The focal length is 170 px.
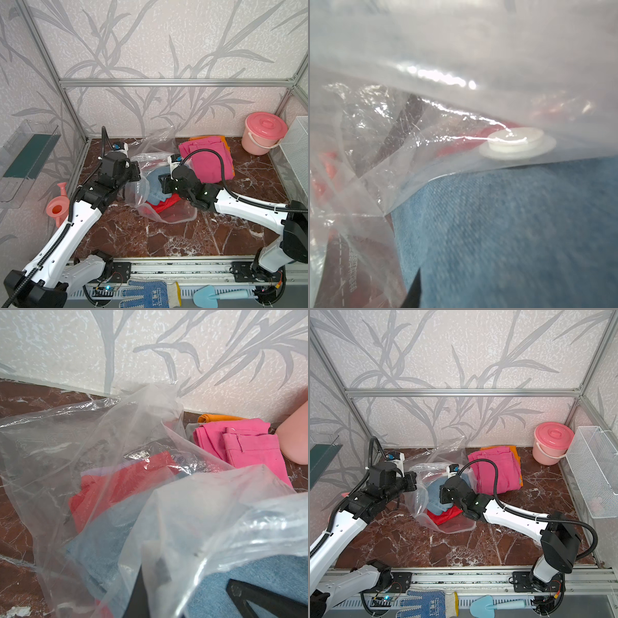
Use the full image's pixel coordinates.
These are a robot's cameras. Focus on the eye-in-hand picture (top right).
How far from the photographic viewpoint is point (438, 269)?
0.07m

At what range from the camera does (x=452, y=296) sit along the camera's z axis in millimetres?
59

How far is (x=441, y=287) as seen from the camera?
0.06m

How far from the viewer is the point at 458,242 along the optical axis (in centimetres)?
7.3

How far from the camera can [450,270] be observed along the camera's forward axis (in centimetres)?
6.5

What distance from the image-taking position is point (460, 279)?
62 mm

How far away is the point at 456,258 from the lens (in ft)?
0.22

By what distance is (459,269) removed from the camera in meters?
0.07
